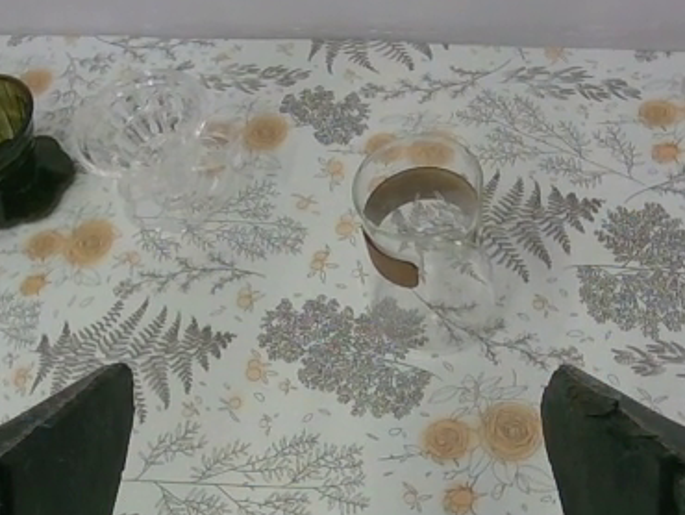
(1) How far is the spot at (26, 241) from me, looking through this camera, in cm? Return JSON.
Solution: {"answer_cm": 60.9}
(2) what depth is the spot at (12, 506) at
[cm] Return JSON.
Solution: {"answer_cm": 9.4}
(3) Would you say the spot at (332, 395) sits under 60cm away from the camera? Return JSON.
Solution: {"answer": true}
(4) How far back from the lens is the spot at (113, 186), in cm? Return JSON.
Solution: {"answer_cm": 62.5}
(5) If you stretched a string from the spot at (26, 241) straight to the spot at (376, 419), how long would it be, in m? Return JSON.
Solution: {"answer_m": 0.339}
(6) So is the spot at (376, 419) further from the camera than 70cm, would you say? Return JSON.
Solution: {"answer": false}
